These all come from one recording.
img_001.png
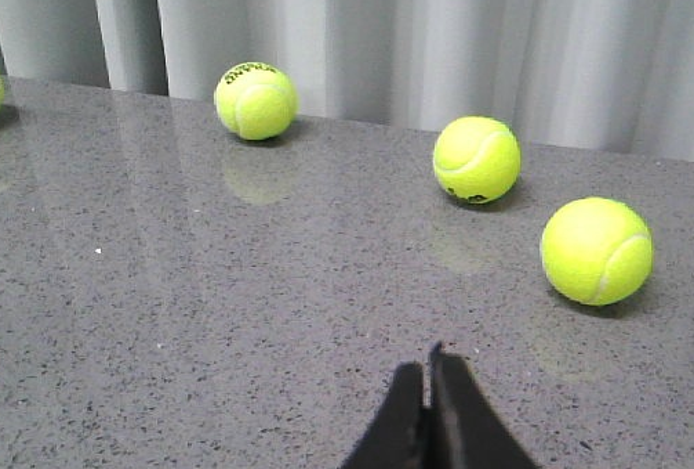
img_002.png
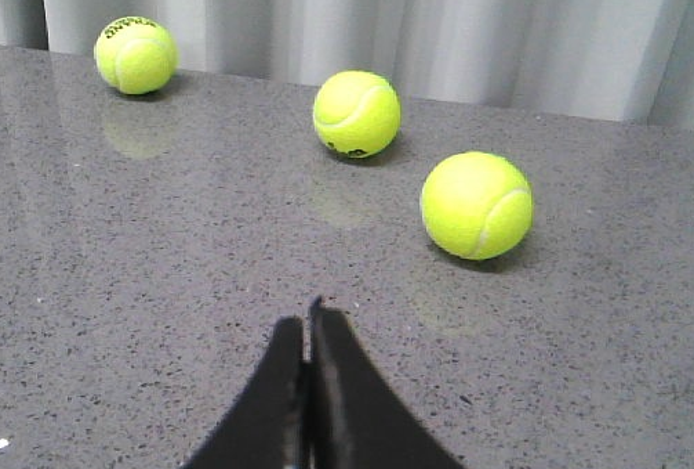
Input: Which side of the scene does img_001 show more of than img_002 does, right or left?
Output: left
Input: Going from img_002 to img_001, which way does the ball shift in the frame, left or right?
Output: right
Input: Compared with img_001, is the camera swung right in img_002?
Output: yes
